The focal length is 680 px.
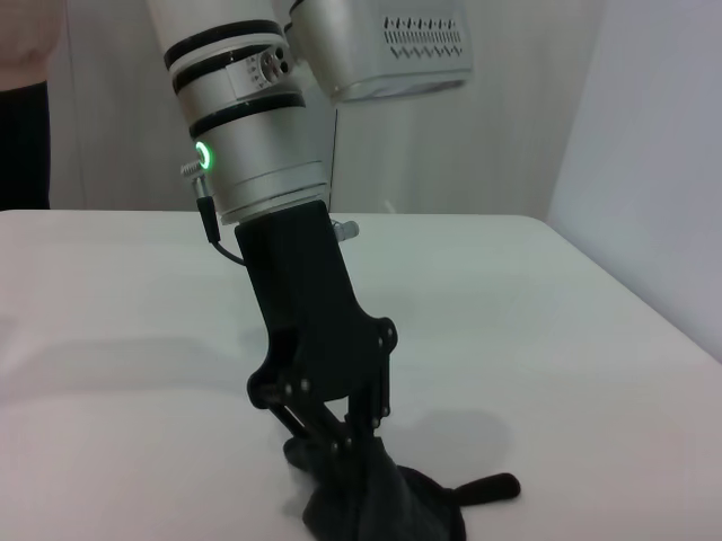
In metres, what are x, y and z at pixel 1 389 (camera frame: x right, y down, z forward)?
(-0.219, 0.070, 0.412)

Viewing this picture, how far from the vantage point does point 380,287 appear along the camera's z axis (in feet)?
1.955

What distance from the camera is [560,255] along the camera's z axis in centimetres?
71.9

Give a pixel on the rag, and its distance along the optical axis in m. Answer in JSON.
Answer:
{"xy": [384, 507], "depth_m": 0.319}

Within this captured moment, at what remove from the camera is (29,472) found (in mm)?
357

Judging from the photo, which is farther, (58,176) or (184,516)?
(58,176)

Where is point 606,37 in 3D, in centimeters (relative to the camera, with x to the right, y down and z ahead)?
(24.7, -24.5, 71.6)

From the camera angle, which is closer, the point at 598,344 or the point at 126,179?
the point at 598,344

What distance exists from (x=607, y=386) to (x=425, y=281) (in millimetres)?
184

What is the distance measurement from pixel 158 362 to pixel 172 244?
184 mm

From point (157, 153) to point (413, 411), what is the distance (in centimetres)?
129.5

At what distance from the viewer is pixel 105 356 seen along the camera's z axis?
453 mm

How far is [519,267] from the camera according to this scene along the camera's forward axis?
675 mm

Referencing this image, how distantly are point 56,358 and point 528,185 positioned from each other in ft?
2.384

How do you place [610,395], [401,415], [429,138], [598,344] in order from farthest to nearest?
1. [429,138]
2. [598,344]
3. [610,395]
4. [401,415]

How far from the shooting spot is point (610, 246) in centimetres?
70.4

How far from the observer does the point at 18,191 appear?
1.376m

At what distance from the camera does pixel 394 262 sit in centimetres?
64.7
